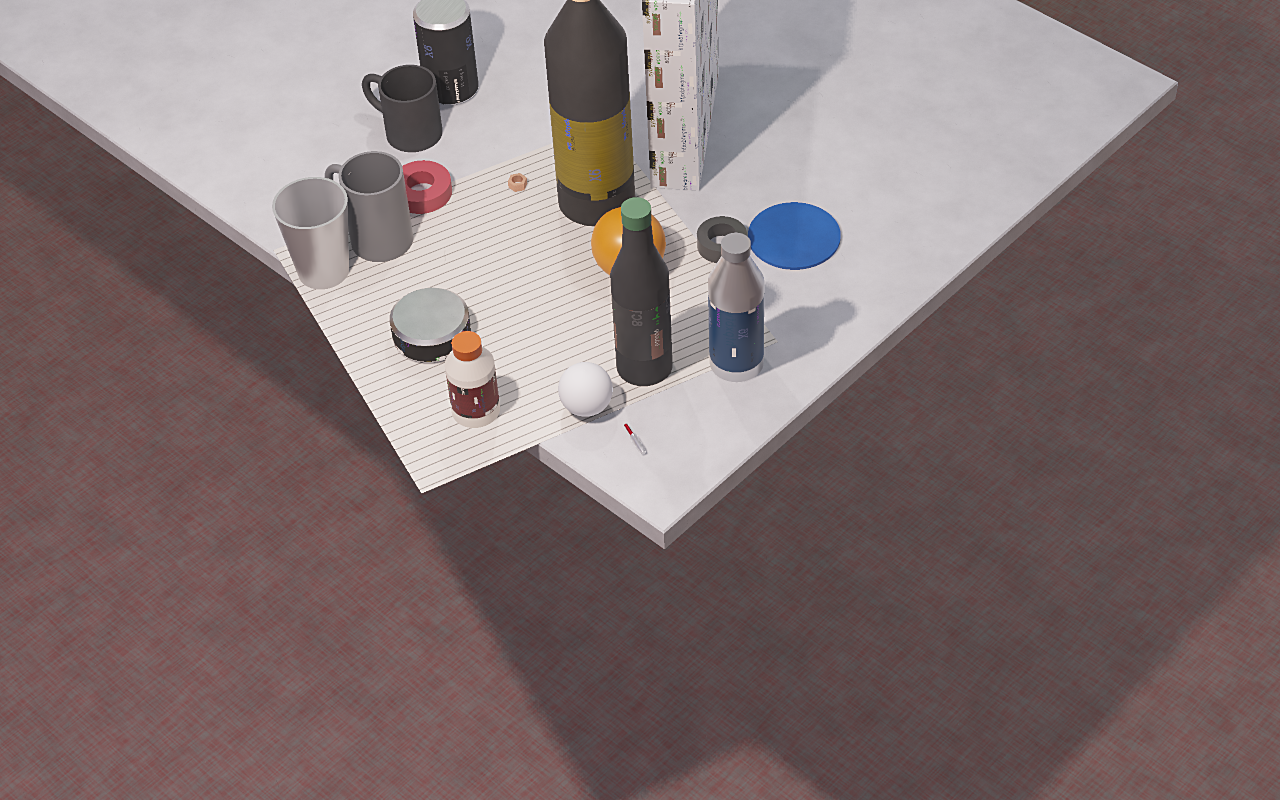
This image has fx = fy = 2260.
Q1. In three-dimensional space, how far apart are the spot at pixel (577,363) and the bottle at (640,301), in metres? Answer in JSON.
A1. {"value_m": 0.10}

Q2. Is the spot at pixel (417,577) nearer to the point the photo was taken from than the bottle at (640,301)? Answer in JSON.
A2. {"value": false}

Q3. In this picture, how far from the camera is the can at (447,47), in metres? Answer in JSON.
A3. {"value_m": 2.62}

Q4. Tell me the distance from the viewpoint to the spot at pixel (577,363). I need it in metres. Answer in JSON.
A4. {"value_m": 2.34}

Q5. How far from the camera would you say the spot at pixel (449,15) is, in metres? Answer in JSON.
A5. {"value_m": 2.61}

Q6. How far is the ball at (585,389) from where the picture was taken, in metres? Answer in JSON.
A6. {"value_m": 2.32}

Q7. Between the ball at (585,389) and the can at (447,47), what's the distance, in metres? Answer in JSON.
A7. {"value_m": 0.53}

